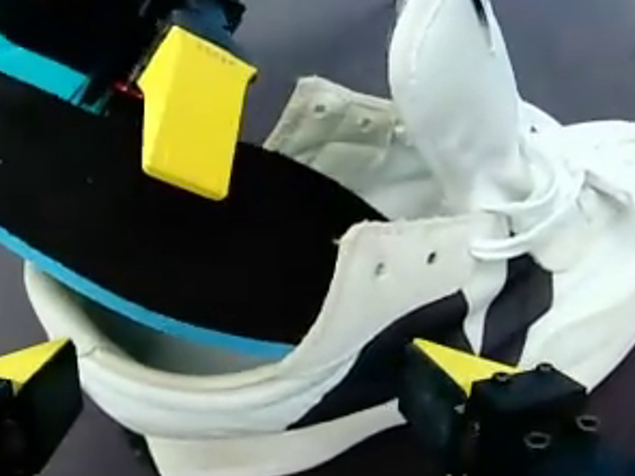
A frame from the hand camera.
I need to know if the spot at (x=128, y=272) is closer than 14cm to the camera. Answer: Yes
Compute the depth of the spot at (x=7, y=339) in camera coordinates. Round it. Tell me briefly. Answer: 27cm from the camera.
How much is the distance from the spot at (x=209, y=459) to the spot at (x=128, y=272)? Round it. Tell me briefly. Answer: approx 11cm
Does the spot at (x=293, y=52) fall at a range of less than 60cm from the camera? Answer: Yes
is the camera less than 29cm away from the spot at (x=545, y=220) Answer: Yes
